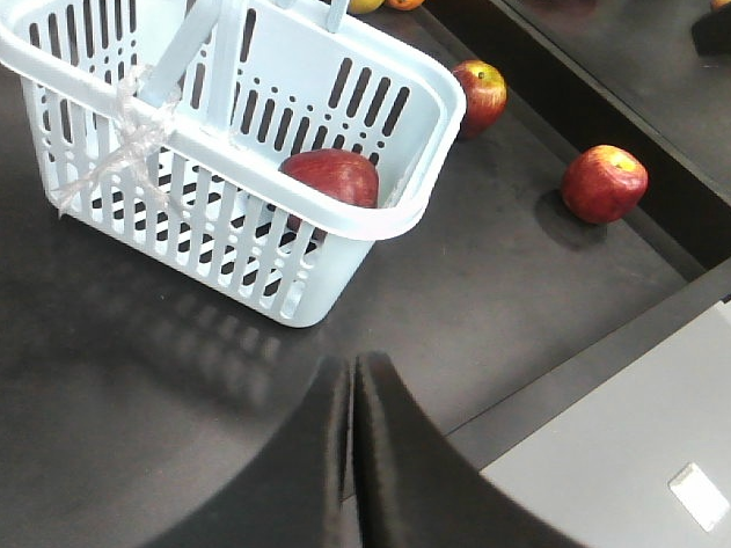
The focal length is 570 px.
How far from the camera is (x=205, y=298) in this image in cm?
41.0

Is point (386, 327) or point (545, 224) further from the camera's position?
point (545, 224)

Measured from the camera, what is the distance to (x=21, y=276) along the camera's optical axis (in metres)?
0.37

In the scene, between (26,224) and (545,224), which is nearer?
(26,224)

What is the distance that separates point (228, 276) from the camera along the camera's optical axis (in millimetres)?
402

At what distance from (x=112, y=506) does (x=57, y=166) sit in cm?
20.8

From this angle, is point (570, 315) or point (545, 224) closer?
point (570, 315)

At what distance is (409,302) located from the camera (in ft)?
1.56

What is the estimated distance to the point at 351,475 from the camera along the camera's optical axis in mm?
103

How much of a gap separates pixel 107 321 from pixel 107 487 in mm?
107

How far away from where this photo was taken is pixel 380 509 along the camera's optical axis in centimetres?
6.7

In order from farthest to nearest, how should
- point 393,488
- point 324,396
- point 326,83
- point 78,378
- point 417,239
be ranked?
point 417,239 > point 326,83 > point 78,378 > point 324,396 > point 393,488

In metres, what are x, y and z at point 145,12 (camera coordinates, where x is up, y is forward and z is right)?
(0.201, 0.428, -0.169)

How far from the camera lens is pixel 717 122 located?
80.2cm

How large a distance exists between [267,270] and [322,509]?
314 millimetres

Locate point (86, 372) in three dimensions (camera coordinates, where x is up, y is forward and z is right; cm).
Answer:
(-6.0, 34.9, -17.1)

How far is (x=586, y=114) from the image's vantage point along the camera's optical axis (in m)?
0.70

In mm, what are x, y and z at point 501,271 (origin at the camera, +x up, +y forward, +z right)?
(2, 537, 127)

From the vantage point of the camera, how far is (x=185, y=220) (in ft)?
1.17

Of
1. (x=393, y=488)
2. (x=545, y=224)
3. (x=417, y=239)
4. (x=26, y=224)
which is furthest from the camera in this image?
(x=545, y=224)

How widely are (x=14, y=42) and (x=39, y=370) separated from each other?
0.19 meters

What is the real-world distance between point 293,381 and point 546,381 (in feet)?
0.56

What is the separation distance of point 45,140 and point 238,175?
0.15m
